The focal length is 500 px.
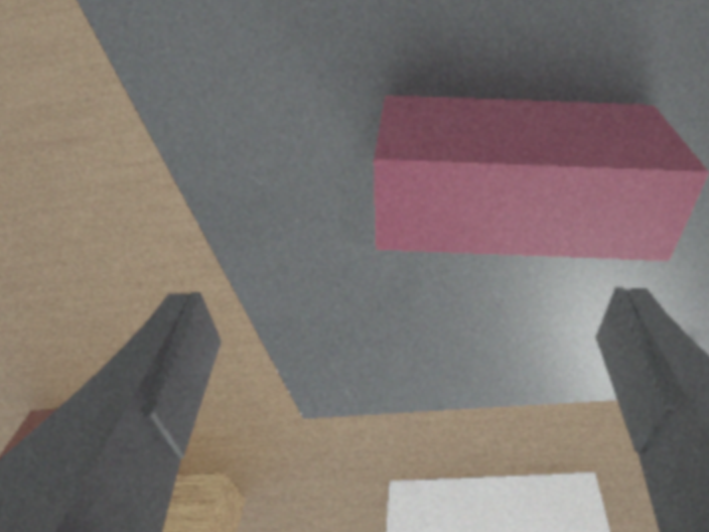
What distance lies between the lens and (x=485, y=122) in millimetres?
174

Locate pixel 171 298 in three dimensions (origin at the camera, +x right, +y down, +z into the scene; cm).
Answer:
(-3.6, 0.6, 10.9)

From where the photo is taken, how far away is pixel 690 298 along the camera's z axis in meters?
0.249

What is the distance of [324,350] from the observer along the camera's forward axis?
1.033ft

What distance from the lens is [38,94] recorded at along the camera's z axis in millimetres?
1117

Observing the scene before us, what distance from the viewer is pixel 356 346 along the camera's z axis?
309mm

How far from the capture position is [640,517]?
2.205 m

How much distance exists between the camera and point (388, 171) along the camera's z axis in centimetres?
16.1

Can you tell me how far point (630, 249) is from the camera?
17.0 centimetres
